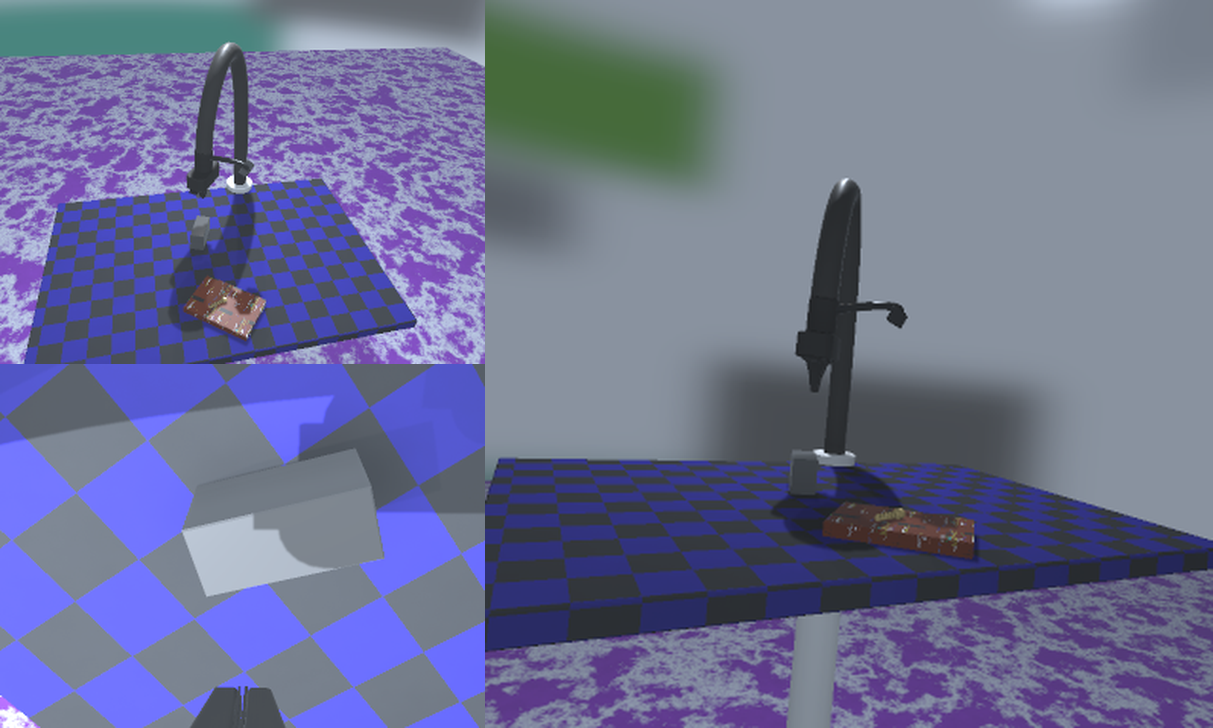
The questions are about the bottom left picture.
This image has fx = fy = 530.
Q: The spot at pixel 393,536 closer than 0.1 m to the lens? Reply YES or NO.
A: NO.
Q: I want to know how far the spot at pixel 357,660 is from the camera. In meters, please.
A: 0.345 m.
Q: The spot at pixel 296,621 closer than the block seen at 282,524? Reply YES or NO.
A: NO.
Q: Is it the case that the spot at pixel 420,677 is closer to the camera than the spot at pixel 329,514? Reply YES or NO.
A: NO.
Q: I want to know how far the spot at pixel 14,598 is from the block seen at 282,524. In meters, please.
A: 0.190 m.
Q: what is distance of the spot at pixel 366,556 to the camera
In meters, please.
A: 0.246 m.
